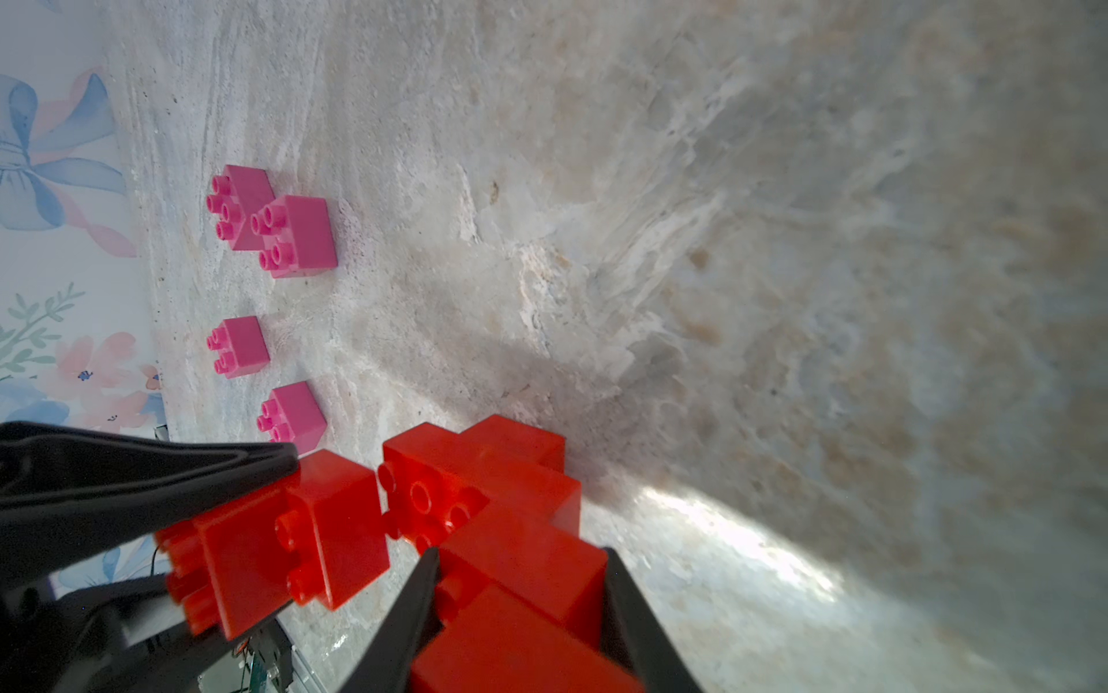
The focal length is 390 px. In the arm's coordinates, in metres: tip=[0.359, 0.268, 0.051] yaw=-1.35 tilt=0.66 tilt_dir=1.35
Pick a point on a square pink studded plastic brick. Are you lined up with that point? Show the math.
Square pink studded plastic brick: pixel (294, 422)
Spot straight below the gripper: (602, 494)
Gap right in the image ≈ -0.184 m
Gap up in the image ≈ -0.017 m (measured in the arm's xy plane; from this camera angle, the point appears above the landing spot)
Image right, in the arm's axes = (cos(yaw), sin(yaw)) = (cos(-1.35), sin(-1.35)) = (0.219, -0.976)
Image up, in the arm's axes = (-sin(yaw), cos(yaw)) = (0.976, 0.219)
Move = gap right × image right + gap up × image up = -0.184 × (0.219, -0.976) + (-0.017) × (0.976, 0.219) = (-0.057, 0.176) m
Goal = tip + move = (0.359, 0.268) + (-0.057, 0.176) = (0.302, 0.444) m
Distance to move = √((-0.057)² + 0.176²) = 0.185 m
Lined up (within 0.02 m)? 0.185 ≥ 0.02, so no
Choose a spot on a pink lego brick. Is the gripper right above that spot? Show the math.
Pink lego brick: pixel (236, 340)
Spot straight below the gripper: (602, 494)
Gap right in the image ≈ -0.255 m
Gap up in the image ≈ 0.019 m
Image right, in the arm's axes = (cos(yaw), sin(yaw)) = (cos(-1.35), sin(-1.35)) = (0.219, -0.976)
Image up, in the arm's axes = (-sin(yaw), cos(yaw)) = (0.976, 0.219)
Move = gap right × image right + gap up × image up = -0.255 × (0.219, -0.976) + 0.019 × (0.976, 0.219) = (-0.037, 0.253) m
Goal = tip + move = (0.359, 0.268) + (-0.037, 0.253) = (0.322, 0.521) m
Distance to move = √((-0.037)² + 0.253²) = 0.256 m
Lined up (within 0.02 m)? 0.256 ≥ 0.02, so no
